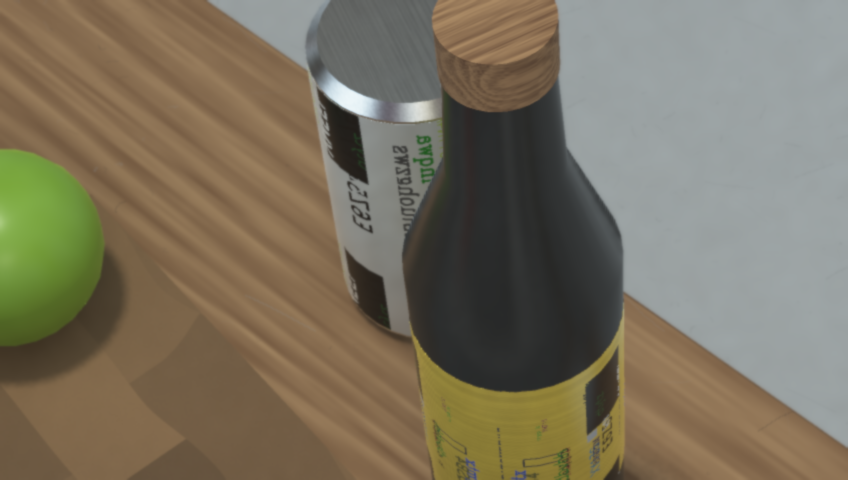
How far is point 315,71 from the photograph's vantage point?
65.9 centimetres

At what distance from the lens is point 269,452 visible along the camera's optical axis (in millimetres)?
717

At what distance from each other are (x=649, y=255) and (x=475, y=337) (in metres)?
1.078

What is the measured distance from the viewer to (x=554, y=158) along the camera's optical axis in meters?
0.542

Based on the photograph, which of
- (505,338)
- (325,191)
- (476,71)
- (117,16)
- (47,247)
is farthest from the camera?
(117,16)

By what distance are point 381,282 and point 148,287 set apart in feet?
0.308

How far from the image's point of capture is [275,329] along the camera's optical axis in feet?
2.455

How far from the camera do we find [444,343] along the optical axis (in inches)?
22.90

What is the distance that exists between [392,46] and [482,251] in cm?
12.3

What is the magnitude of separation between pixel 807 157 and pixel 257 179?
96.3 centimetres

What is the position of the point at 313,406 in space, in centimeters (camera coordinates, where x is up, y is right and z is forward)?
(-5.6, -3.7, 72.8)

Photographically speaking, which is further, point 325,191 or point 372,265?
point 325,191

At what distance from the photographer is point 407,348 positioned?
0.739 m

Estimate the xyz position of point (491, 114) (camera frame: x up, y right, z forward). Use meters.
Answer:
(0.030, 0.016, 0.521)

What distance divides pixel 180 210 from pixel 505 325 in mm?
245

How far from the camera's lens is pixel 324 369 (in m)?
0.737

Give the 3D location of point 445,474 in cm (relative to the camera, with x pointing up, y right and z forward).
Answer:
(-7.0, 0.6, 64.5)

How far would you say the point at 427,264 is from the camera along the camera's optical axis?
0.571 metres

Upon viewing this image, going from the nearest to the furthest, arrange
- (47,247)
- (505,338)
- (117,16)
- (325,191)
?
1. (505,338)
2. (47,247)
3. (325,191)
4. (117,16)

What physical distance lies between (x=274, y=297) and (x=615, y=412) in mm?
171

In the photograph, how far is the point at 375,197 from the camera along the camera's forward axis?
679mm

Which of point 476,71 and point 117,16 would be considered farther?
point 117,16
